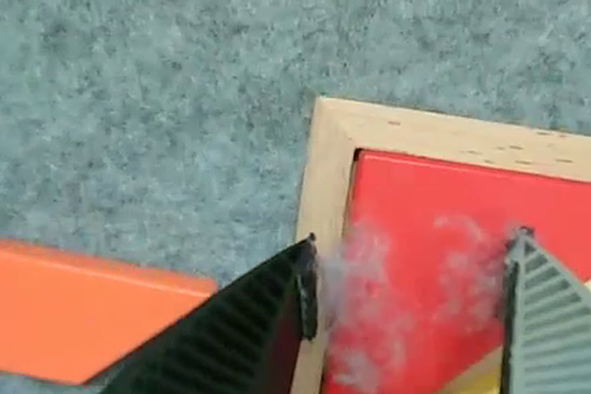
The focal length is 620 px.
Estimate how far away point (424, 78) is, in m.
0.14
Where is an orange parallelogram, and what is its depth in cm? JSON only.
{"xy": [46, 296], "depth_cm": 12.8}
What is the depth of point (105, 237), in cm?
13.7
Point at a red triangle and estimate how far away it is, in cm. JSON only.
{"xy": [500, 227], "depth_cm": 13.0}
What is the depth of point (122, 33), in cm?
13.7
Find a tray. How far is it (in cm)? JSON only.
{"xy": [332, 172], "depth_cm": 13.4}
